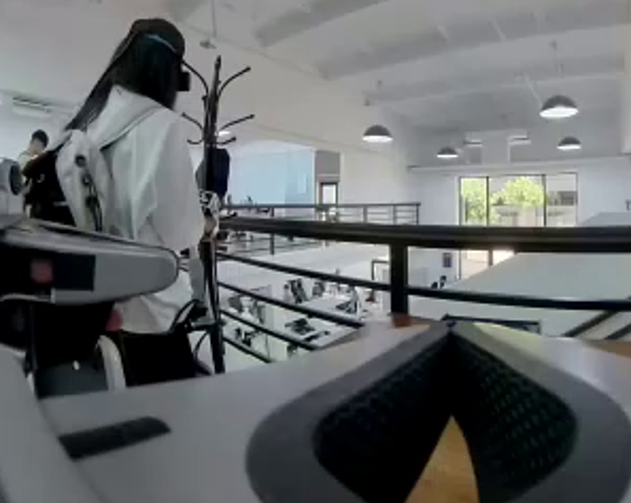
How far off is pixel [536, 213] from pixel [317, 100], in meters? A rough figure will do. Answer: Roughly 5.0 metres in a straight line.
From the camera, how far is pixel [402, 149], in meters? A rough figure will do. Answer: The depth is 6.4 metres.
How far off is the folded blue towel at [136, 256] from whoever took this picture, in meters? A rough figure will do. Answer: I don't see a folded blue towel.
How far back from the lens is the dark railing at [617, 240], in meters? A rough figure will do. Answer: It's roughly 0.6 metres from the lens.
